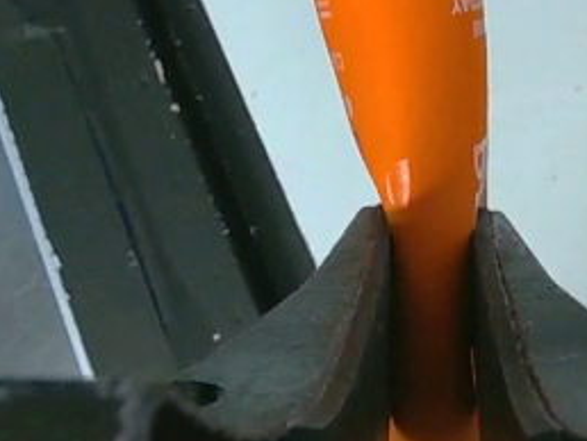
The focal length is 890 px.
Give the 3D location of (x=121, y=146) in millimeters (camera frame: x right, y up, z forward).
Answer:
(-98, 44, 538)

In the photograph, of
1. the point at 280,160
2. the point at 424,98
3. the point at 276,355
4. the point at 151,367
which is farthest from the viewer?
the point at 151,367

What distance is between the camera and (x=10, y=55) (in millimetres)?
588

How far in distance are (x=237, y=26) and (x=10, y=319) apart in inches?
9.31

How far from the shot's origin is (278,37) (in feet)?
1.576

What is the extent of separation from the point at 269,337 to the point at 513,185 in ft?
1.090

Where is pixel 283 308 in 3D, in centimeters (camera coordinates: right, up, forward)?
(-0.1, -1.0, 10.2)

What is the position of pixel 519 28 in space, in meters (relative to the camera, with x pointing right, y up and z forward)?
(0.106, 0.090, 0.404)

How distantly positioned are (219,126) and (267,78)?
0.043 meters

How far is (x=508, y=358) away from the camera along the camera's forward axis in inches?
3.33

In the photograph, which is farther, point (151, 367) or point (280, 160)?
point (151, 367)

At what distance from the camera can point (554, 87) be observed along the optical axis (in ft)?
1.296

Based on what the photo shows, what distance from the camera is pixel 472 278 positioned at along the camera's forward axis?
12.8 cm

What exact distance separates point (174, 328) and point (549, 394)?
17.84 inches

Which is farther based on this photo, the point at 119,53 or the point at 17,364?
the point at 17,364

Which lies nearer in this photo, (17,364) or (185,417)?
(185,417)

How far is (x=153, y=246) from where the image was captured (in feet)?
1.721

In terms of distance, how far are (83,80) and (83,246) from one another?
0.099 metres

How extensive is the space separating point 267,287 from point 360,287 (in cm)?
38.5

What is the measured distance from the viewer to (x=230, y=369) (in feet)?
0.280

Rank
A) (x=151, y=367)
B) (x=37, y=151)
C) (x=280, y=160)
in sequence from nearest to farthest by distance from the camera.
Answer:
(x=280, y=160) < (x=151, y=367) < (x=37, y=151)

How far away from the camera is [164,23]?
1.745ft

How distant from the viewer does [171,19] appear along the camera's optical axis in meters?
0.529
